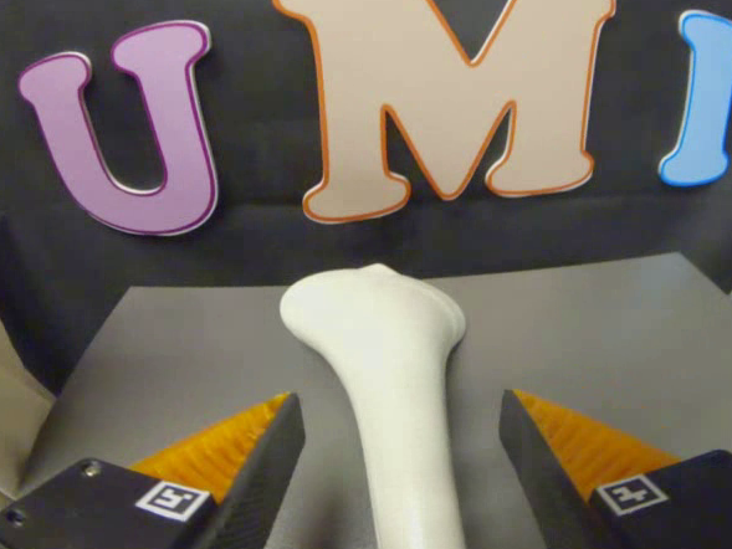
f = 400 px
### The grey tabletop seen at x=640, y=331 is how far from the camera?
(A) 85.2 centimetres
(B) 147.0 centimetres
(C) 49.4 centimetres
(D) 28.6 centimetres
D

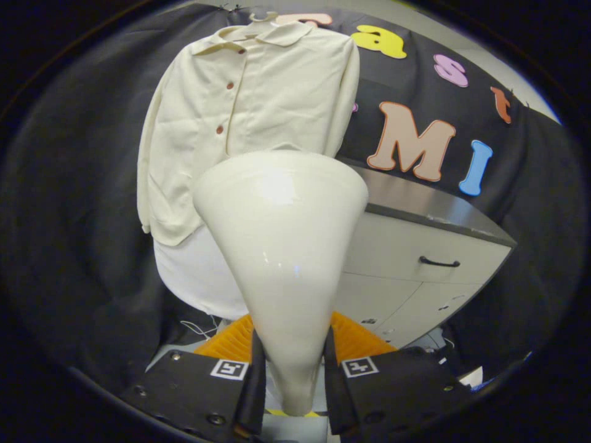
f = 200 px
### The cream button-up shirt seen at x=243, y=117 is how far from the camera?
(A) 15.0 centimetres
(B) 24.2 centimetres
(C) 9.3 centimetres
B

